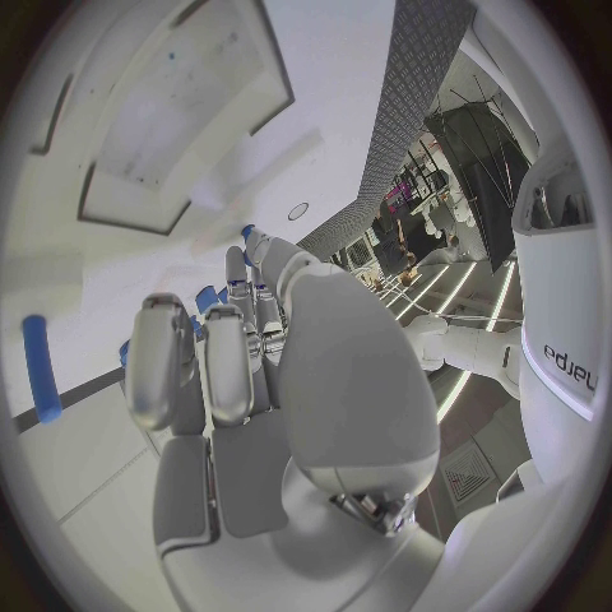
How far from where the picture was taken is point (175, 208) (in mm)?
54

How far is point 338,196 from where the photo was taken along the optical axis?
18.9 centimetres

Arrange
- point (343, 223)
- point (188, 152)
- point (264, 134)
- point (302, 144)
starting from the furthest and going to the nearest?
point (343, 223)
point (302, 144)
point (264, 134)
point (188, 152)

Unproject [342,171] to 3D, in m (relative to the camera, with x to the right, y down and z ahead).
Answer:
(0.040, -0.101, 0.141)

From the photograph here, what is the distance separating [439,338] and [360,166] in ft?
1.371

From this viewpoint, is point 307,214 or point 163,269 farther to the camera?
point 307,214

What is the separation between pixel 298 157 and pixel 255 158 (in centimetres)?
3.3

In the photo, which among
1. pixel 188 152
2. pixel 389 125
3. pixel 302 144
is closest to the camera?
pixel 188 152

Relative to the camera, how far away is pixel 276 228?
16.0 centimetres

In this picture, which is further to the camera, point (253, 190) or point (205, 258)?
point (205, 258)

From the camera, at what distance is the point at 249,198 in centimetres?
9.9

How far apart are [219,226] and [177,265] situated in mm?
42

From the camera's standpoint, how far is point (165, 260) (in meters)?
0.094

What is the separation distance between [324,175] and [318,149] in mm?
33

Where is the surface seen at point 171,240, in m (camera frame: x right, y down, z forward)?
(-0.078, -0.032, 0.085)

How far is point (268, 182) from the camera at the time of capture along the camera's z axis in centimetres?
9.8

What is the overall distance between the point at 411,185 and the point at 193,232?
128.36 inches

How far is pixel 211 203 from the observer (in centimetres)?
8.2

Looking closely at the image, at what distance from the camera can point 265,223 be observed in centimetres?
13.9

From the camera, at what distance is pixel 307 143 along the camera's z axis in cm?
8.8

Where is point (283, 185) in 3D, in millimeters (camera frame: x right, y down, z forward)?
(-11, -67, 109)

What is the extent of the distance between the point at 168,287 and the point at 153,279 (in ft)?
0.070

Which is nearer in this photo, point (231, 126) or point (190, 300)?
point (231, 126)
